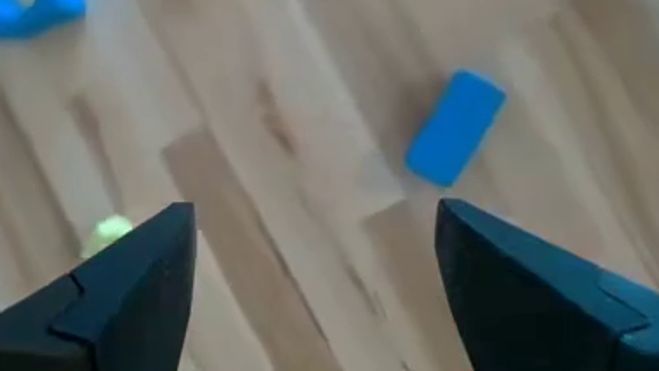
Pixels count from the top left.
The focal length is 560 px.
What depth would a depth sensor at the camera report for the blue block? Answer in cm.

31 cm

narrower than 7 cm, the blue block? Yes or no?

yes

The blue block — how long is it? Answer in cm.

7 cm

